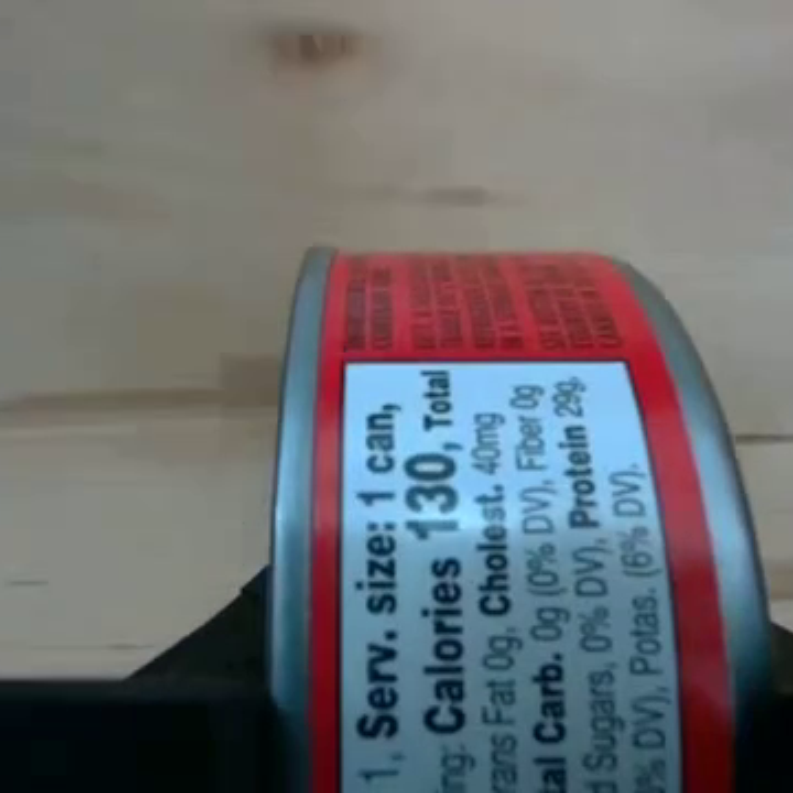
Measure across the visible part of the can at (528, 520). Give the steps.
Physical size: about 4.2 cm
Edge pixels: (274, 520), (750, 520)
Apparent size = 750 - 274 = 476 px
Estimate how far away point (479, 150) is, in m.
0.142
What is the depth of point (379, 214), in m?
0.143
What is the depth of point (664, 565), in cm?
6.1
